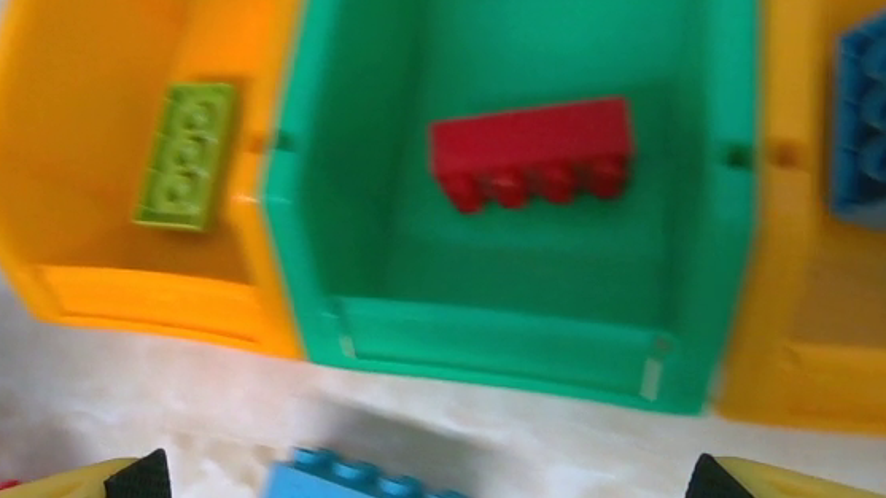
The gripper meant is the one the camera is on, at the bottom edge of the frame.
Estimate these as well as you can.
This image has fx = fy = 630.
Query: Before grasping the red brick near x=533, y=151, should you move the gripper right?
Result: yes
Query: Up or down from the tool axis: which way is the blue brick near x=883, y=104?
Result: up
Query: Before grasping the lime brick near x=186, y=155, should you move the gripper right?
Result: no
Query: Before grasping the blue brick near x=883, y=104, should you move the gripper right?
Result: yes
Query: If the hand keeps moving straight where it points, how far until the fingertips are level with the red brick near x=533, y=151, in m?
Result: 0.123
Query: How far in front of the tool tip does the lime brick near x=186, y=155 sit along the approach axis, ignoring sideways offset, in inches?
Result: 7.6
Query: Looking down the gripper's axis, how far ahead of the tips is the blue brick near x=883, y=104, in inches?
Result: 4.4
